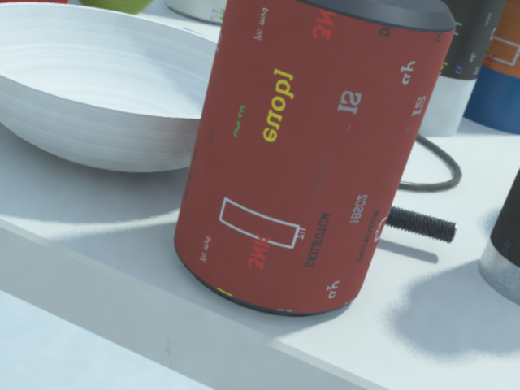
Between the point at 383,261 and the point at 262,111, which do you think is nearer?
the point at 262,111

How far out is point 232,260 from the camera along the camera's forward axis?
9.70 inches

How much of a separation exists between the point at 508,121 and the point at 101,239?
359 mm

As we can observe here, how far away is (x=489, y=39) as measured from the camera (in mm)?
468

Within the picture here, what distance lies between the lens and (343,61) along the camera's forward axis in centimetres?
21.3

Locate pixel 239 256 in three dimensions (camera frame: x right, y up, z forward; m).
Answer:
(-0.007, -0.020, 0.245)

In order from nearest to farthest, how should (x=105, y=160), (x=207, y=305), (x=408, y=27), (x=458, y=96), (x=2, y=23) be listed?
(x=408, y=27)
(x=207, y=305)
(x=105, y=160)
(x=2, y=23)
(x=458, y=96)

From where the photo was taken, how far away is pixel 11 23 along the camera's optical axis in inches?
14.26

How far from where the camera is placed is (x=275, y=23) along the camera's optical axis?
0.708 ft

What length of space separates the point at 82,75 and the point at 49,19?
32mm

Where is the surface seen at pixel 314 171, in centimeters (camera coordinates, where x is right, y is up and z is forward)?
(1.7, 0.7, 22.8)

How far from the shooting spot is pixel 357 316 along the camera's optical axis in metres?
0.269

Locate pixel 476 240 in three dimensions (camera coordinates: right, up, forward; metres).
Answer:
(0.103, -0.022, 0.354)

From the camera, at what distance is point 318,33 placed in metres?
0.211

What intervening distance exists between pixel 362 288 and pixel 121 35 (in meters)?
0.200

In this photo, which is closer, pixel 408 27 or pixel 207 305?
pixel 408 27

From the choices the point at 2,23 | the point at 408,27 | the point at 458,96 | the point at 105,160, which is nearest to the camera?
the point at 408,27

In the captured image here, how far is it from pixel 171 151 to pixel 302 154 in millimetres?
82

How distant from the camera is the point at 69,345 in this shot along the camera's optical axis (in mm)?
1398

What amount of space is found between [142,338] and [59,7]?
7.83 inches

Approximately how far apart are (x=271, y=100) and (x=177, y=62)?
187 mm

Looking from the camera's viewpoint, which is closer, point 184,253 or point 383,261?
point 184,253

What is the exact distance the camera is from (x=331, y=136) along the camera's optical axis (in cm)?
22.3
